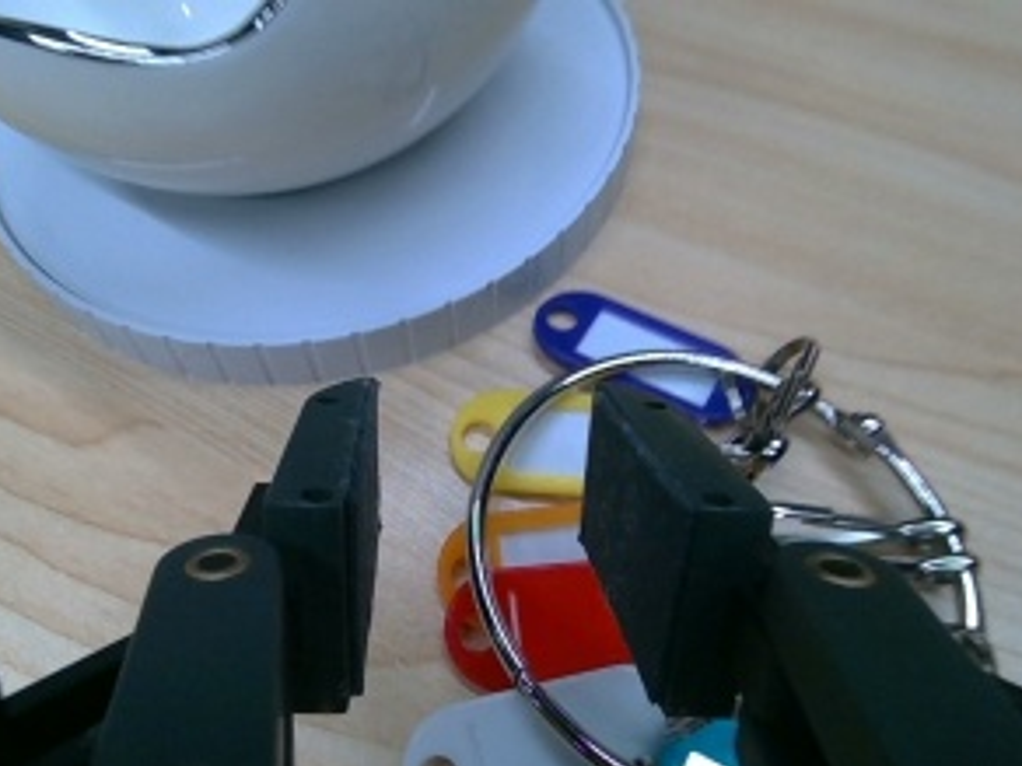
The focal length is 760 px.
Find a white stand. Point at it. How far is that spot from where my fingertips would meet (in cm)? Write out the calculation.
Where the fingertips would meet: at (481, 478), depth: about 11.2 cm
White stand: at (383, 264), depth: about 16.3 cm
Forward = object depth - fingertip depth = 16.3 - 11.2 = 5.1 cm
Right of the fingertips: about -1.7 cm
Down from the fingertips: about -4.2 cm
Total distance = sqrt(forward^2 + right^2 + down^2) = sqrt(5.1^2 + (-1.7)^2 + (-4.2)^2) = 6.8 cm
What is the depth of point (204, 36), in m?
0.112
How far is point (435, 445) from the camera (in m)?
0.158
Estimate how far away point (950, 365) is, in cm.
15.8
